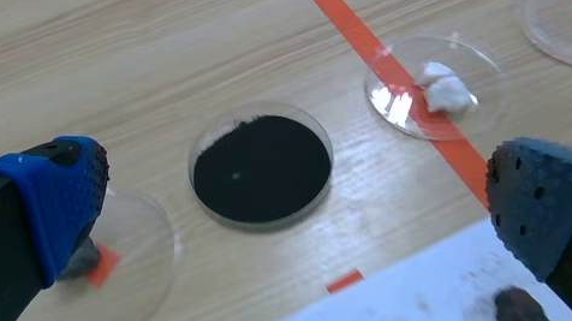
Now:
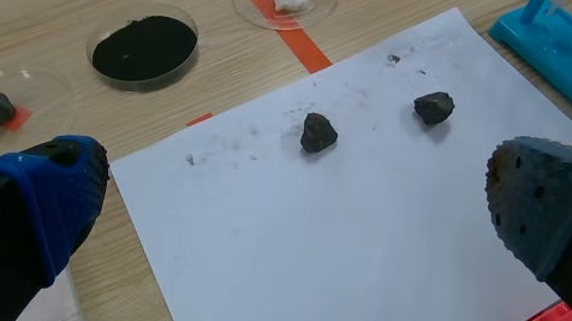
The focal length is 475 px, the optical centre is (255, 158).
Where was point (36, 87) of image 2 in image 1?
[124, 217]
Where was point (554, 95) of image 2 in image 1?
out of view
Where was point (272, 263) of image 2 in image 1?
out of view
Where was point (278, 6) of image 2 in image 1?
[432, 106]
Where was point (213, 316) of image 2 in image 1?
out of view
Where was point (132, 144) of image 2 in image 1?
[256, 317]
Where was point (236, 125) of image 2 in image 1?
[396, 294]
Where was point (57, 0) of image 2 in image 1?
[143, 88]
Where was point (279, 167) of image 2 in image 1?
out of view
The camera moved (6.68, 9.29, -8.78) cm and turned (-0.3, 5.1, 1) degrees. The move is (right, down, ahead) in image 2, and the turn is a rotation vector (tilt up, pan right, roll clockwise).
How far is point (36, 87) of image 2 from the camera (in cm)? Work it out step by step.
Same point in image 1: (124, 217)
Lens distortion: small
Without the rotation = (124, 217) rotated by (0.3, -5.1, -1) degrees = (78, 219)
Shift in y = 219 - 87 = 132 px
Pixels from centre = 219 - 158 = 61 px
Depth = (focal length × move down - pixels from centre × move ahead) / shift = (475 × 9.29 - 61 × (-8.78)) / 132 = (4412.75 - (-535.58)) / 132 = 4948.33 / 132 = 37.5 cm
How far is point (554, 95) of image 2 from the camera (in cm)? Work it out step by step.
Same point in image 1: out of view, so can't triangulate
Estimated depth ≈ 34.4 cm
